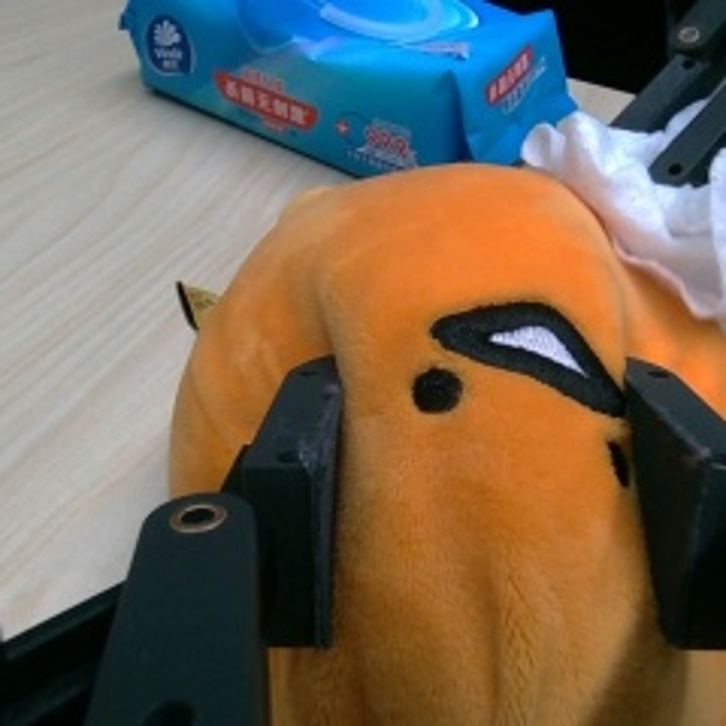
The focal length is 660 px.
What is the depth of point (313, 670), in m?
0.081
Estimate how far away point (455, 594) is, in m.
0.076
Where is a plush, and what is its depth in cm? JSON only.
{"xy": [437, 273], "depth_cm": 9.3}
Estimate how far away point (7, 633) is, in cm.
15.1
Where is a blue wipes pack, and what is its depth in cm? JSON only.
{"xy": [388, 83], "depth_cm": 27.1}
